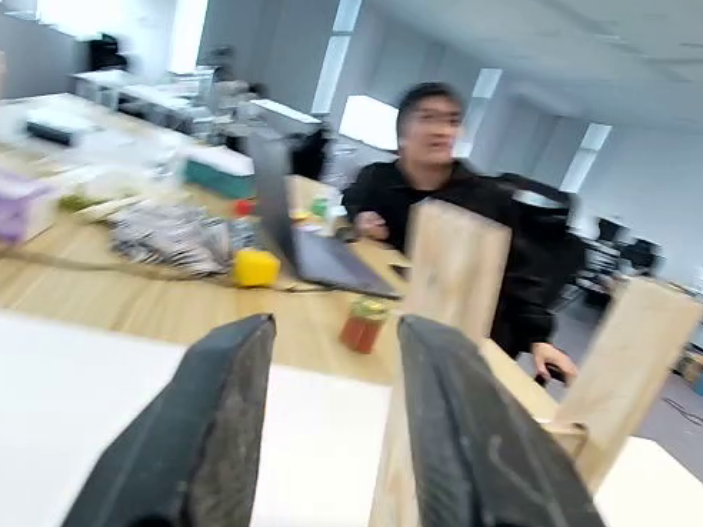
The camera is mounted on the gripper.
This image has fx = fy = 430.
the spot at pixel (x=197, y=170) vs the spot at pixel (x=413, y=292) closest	the spot at pixel (x=413, y=292)
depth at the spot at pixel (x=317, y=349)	21.8 in
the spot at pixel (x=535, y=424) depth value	2.6 in
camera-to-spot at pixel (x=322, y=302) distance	27.4 in
